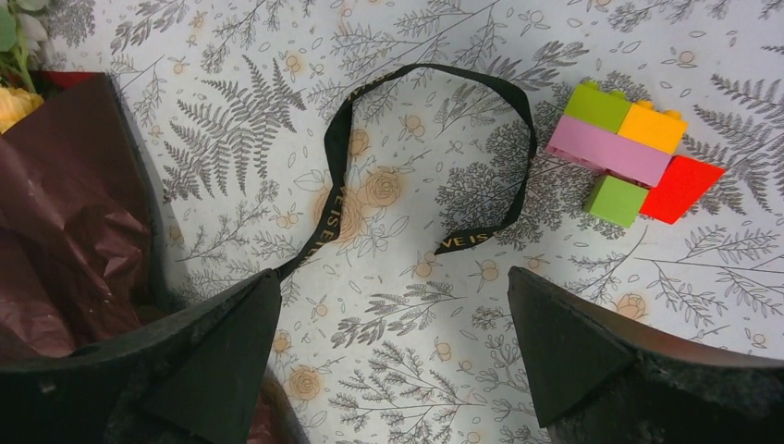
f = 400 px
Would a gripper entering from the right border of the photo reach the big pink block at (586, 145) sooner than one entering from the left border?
yes
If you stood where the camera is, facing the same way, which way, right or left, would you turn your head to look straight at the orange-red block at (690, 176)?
right
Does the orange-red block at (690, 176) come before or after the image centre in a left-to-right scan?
after
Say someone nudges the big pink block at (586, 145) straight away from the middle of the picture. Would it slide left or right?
right
